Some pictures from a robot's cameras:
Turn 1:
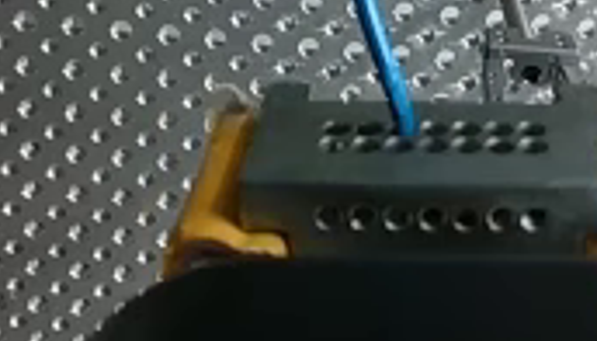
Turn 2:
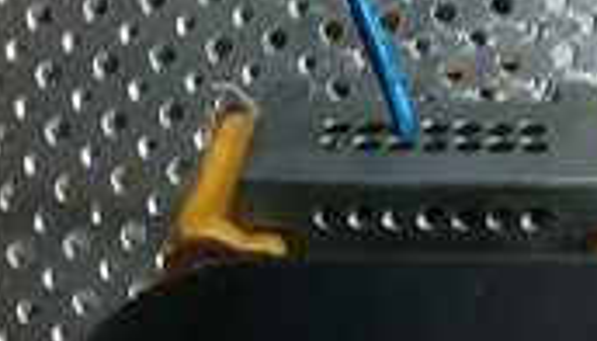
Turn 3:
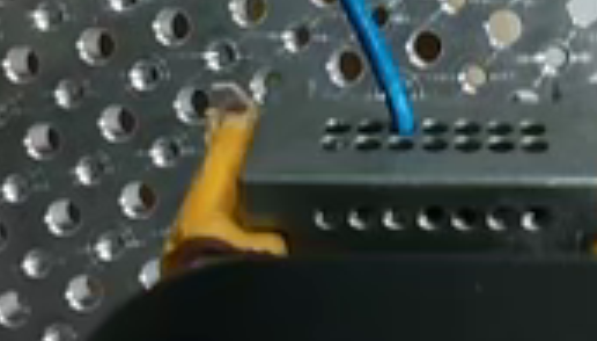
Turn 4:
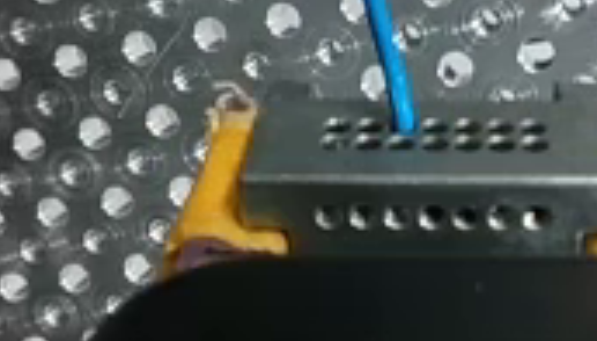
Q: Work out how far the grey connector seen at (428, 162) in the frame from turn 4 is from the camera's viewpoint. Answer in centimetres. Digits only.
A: 11.4
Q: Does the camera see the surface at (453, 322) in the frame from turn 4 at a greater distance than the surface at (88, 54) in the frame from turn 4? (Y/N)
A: N
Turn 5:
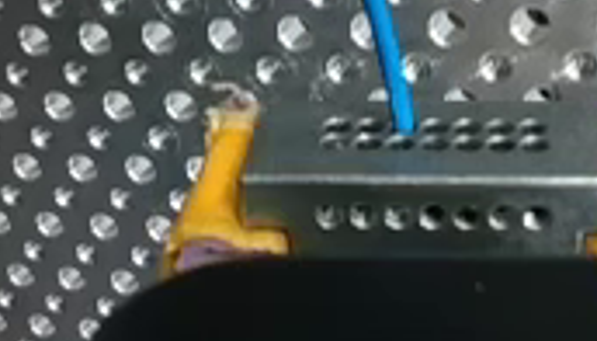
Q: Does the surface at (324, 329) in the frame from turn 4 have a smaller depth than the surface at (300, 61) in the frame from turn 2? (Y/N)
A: Y
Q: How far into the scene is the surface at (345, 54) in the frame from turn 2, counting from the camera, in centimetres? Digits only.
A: 36.4
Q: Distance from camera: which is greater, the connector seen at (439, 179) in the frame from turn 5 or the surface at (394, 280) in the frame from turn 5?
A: connector seen at (439, 179) in the frame from turn 5
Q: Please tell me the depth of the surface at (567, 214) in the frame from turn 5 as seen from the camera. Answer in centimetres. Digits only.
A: 11.3
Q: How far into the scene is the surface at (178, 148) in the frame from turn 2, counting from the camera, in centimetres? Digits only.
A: 37.5
